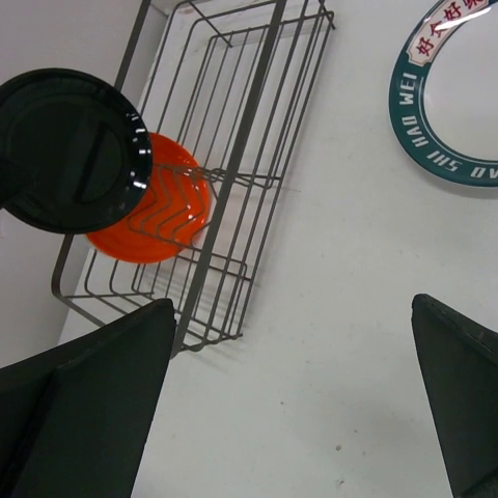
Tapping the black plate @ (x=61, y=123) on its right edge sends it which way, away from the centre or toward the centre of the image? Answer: Away from the centre
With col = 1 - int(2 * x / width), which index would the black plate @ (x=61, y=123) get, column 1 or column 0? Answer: Column 1
